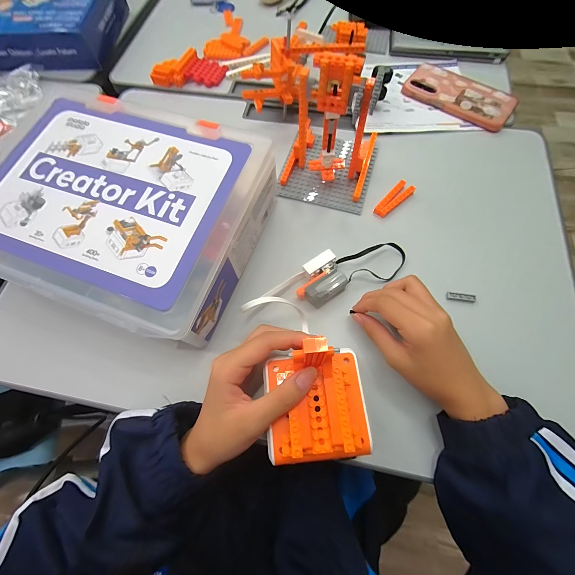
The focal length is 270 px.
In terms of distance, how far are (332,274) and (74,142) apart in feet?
1.062

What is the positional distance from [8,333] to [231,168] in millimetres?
334

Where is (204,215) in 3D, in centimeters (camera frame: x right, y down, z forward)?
(-8.2, -7.1, 26.9)

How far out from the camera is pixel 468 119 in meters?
0.426

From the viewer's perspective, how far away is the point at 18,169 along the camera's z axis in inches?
11.46

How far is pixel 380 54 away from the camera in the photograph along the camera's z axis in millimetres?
498

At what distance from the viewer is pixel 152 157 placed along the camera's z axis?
29.3 centimetres

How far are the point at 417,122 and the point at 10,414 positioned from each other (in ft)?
2.689

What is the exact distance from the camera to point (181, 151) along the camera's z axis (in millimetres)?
297

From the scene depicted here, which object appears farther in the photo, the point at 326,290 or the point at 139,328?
the point at 326,290

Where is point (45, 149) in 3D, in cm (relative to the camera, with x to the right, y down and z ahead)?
(-26.6, -15.2, 30.0)

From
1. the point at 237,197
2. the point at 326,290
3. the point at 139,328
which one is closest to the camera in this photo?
the point at 139,328

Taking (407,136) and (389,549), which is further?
(389,549)

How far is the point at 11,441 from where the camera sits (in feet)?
1.490

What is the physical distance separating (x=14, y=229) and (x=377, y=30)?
65.2 centimetres

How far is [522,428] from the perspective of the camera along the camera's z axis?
0.234m

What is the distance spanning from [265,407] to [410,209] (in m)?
0.326

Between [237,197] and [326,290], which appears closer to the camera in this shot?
[237,197]

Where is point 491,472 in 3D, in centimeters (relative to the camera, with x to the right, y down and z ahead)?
(16.7, 15.2, 22.5)

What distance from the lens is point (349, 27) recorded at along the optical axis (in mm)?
468

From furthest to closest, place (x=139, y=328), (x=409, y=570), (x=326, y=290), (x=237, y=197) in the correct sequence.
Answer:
(x=409, y=570) > (x=326, y=290) > (x=237, y=197) > (x=139, y=328)

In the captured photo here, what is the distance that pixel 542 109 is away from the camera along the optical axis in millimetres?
1303

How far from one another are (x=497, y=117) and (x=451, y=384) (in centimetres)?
42.2
